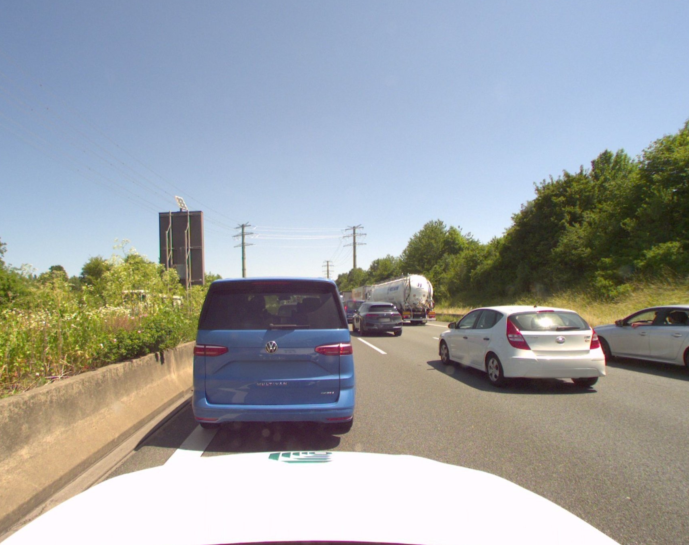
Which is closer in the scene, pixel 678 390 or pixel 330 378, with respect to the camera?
pixel 330 378

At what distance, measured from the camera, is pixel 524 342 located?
697 cm

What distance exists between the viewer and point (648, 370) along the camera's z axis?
936 cm

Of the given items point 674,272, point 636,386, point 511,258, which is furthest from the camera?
point 511,258

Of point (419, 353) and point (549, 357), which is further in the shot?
point (419, 353)

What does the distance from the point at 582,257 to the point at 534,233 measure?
5730 millimetres

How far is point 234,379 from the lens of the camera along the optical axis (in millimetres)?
3990

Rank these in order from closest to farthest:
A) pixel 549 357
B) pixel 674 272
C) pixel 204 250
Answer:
1. pixel 549 357
2. pixel 204 250
3. pixel 674 272

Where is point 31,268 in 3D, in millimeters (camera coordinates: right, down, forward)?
(-5186, -82, 5846)

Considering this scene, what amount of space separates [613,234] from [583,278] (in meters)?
3.61

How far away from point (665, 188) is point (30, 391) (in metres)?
33.6

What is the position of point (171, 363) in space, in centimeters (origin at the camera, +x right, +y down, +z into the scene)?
(-305, 157, 639)

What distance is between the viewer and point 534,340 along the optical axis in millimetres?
6954

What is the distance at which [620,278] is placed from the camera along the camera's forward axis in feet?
89.6

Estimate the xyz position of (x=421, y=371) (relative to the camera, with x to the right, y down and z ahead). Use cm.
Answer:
(167, 223, 898)

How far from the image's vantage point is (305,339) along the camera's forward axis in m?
4.16

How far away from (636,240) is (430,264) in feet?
140

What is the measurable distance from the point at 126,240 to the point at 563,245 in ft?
112

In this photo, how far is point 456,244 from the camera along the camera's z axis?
66397mm

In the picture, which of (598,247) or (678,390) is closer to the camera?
(678,390)

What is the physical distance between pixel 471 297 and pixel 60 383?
48745 mm

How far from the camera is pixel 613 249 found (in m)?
31.0

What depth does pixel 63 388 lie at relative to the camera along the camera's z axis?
344cm
